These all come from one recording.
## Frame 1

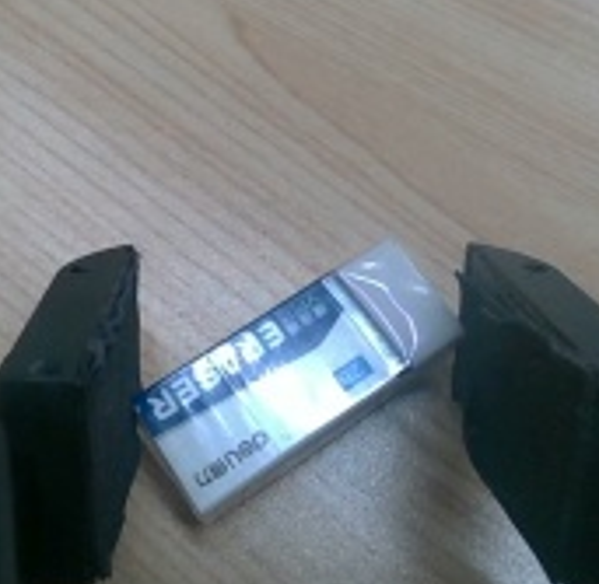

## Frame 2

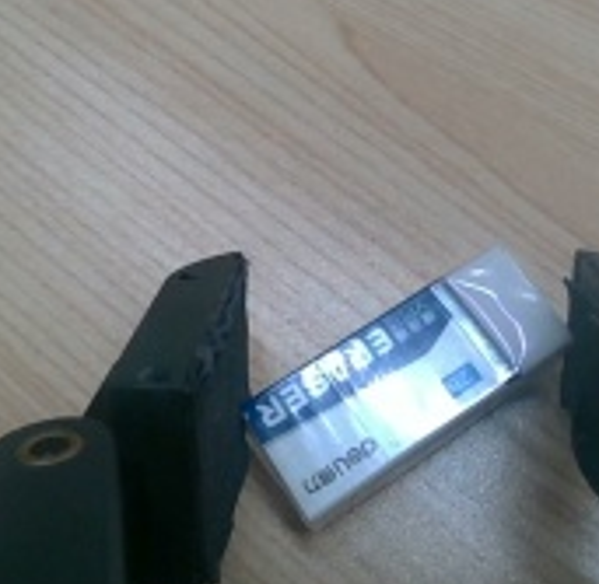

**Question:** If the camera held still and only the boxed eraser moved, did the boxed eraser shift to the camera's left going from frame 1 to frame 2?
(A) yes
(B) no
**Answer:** B

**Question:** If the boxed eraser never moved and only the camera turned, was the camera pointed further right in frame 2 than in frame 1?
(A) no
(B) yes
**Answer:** A

